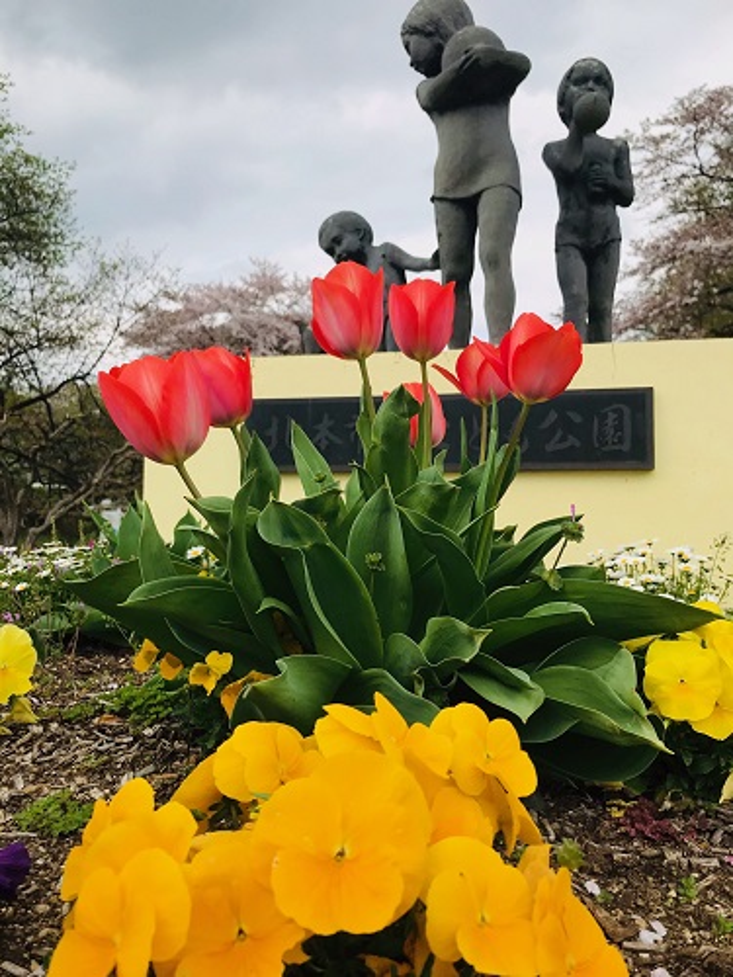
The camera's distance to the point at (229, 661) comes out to 104.5cm.
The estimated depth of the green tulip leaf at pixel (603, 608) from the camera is 104.0cm.
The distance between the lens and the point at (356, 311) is 103.4cm.
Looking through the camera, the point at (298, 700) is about 95.9cm away.
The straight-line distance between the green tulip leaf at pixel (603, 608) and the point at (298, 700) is 24.7cm.
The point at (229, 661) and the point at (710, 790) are 38.4cm apart.
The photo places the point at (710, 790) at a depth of 106.6cm.
